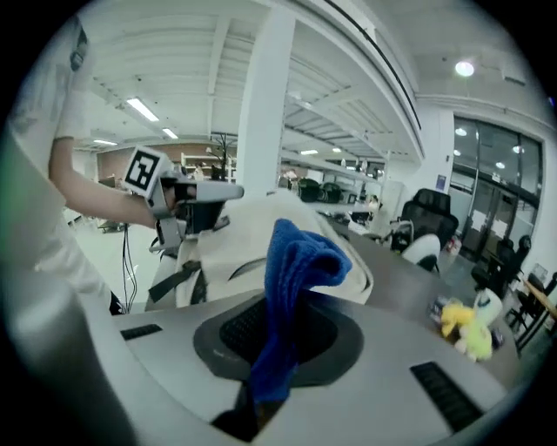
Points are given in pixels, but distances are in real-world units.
<question>So how far is the spot at pixel x=176, y=179 from the spot at pixel x=184, y=233?</question>
<answer>8.5 cm</answer>
<question>So how far is the spot at pixel x=185, y=184 from the spot at pixel x=232, y=226?</question>
<answer>13.6 cm</answer>
<question>So how far is the spot at pixel x=181, y=255 from the spot at pixel x=251, y=213?</question>
<answer>18.0 cm</answer>
<question>What's the depth to the spot at pixel x=184, y=233?</question>
<answer>18.2 cm</answer>
